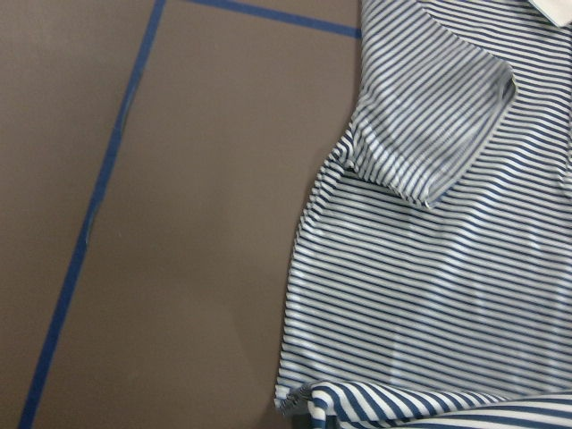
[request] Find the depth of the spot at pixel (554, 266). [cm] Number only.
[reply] 33.6
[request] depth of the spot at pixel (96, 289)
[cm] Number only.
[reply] 32.7
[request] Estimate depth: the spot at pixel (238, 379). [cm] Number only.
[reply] 31.5
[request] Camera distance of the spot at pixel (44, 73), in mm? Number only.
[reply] 364
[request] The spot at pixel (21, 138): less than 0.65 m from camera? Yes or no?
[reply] yes
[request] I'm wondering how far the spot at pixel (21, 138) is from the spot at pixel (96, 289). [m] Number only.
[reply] 0.147
